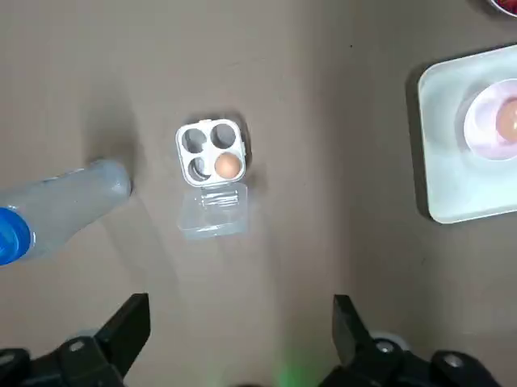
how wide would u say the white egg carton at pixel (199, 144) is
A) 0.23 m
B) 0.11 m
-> B)
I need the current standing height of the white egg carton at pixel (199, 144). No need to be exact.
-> 0.03 m
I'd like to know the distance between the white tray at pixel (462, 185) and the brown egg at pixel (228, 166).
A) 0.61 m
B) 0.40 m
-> B)
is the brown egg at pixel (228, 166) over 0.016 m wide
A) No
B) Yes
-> B)
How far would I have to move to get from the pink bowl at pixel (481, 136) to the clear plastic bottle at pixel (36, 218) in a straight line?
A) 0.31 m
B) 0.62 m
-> B)
